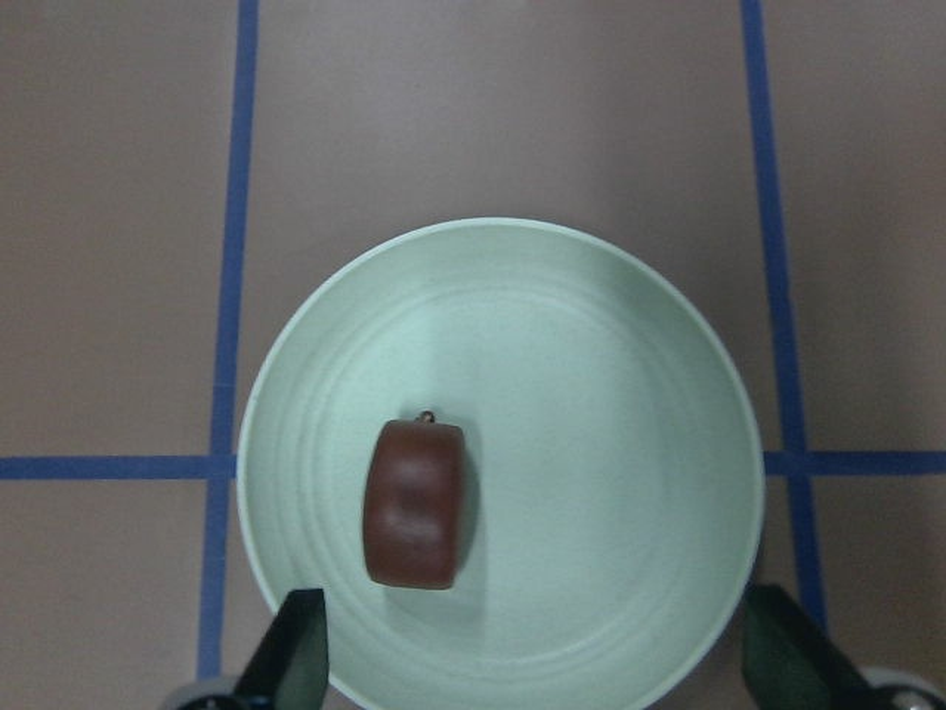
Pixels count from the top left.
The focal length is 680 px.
horizontal and vertical TCP correction for the pale green plate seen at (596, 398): right by 38 mm and up by 26 mm
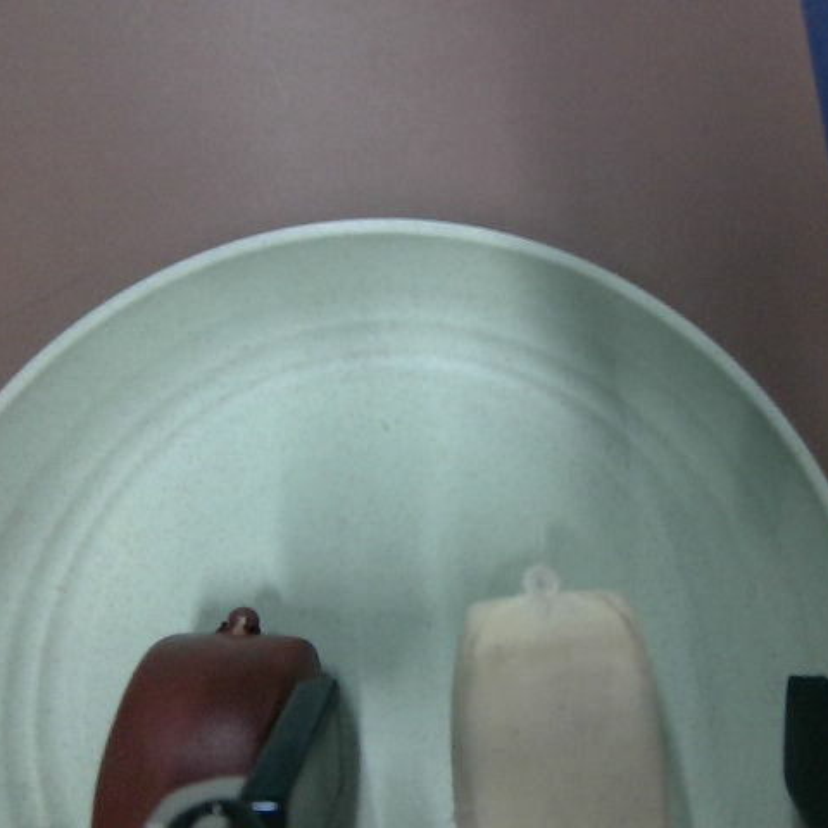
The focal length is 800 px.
horizontal and vertical TCP correction for the pale green plate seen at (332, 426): left by 50 mm and up by 52 mm
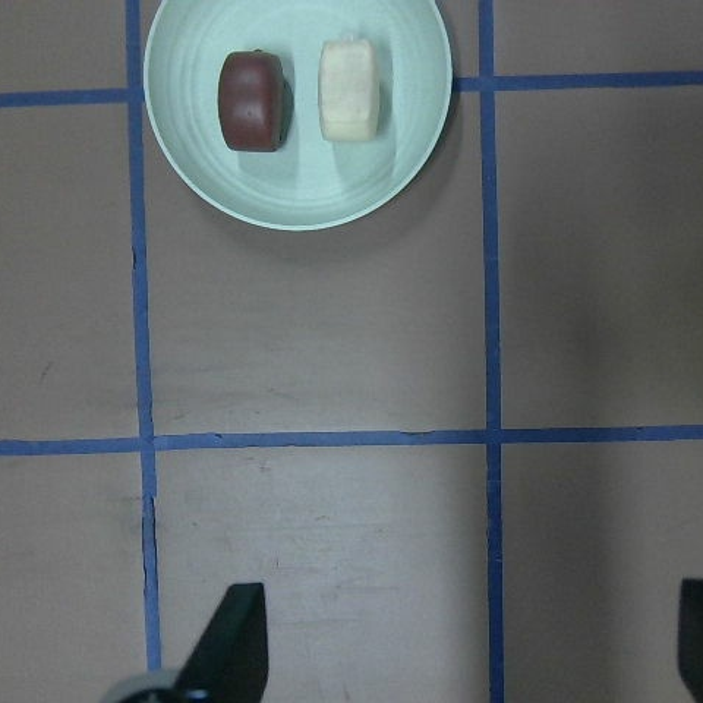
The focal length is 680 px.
horizontal and vertical TCP correction for the pale green plate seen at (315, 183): left by 81 mm and up by 141 mm
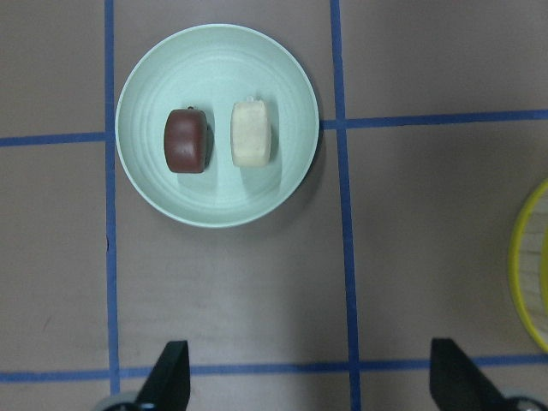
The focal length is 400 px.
horizontal and vertical TCP correction for the pale green plate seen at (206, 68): left by 85 mm and up by 175 mm
